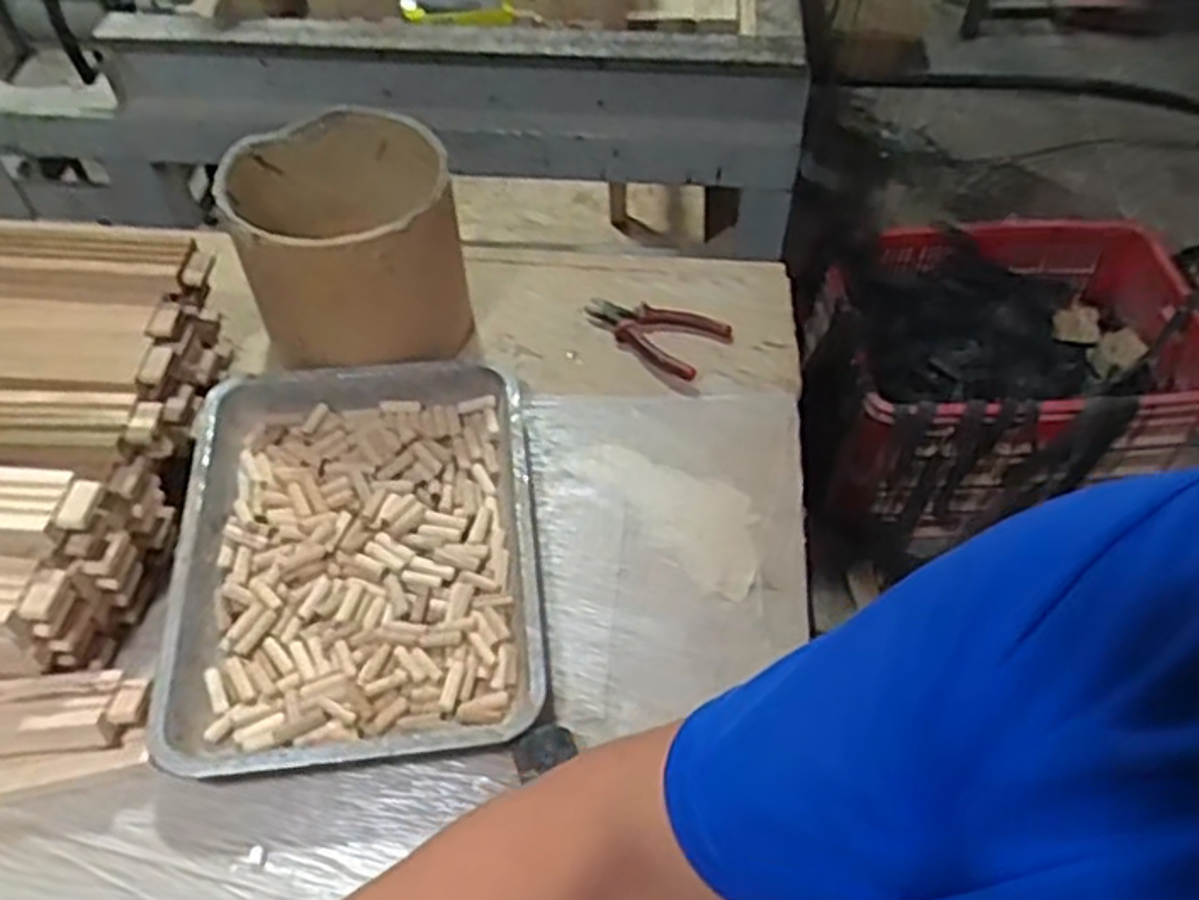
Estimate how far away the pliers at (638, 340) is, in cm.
102.6
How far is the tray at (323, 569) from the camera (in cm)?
83.0
